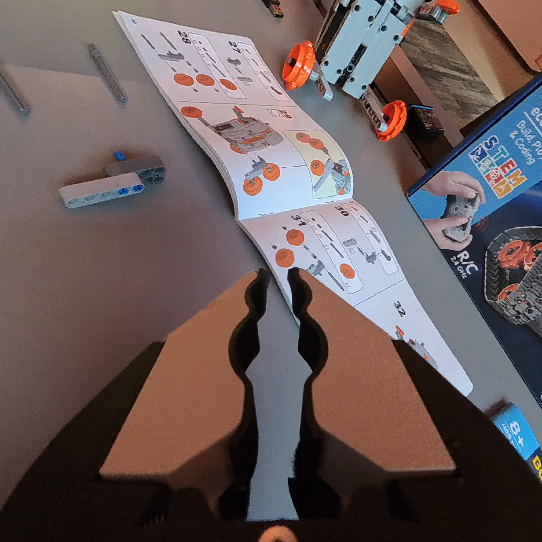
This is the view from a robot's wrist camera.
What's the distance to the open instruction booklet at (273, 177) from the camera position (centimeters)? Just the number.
24.9
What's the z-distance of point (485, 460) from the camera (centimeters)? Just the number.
6.1
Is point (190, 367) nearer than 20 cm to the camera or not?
Yes.
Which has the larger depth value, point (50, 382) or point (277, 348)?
point (277, 348)
